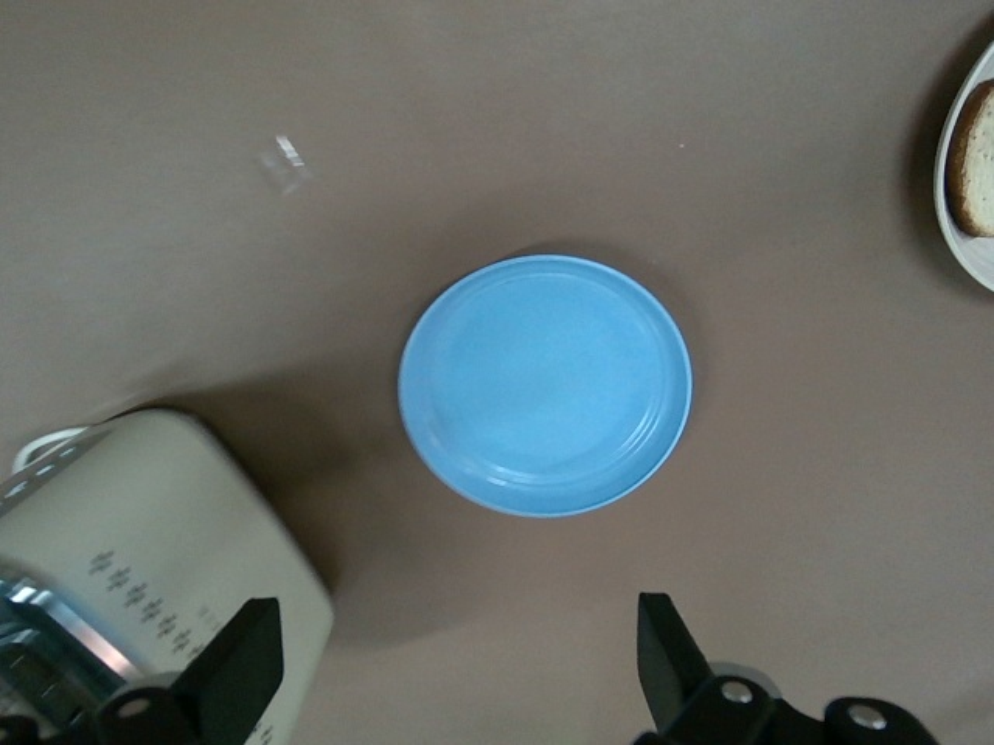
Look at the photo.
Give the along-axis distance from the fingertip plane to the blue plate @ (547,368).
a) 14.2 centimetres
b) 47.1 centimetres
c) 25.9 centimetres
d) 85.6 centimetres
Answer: c
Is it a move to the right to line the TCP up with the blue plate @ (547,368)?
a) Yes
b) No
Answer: a
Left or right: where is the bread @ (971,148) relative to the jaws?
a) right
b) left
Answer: a
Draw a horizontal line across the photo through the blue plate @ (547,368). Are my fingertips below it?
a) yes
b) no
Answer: a
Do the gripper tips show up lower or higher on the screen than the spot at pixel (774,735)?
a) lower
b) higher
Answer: b
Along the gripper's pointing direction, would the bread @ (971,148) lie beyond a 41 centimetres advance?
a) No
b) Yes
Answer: a
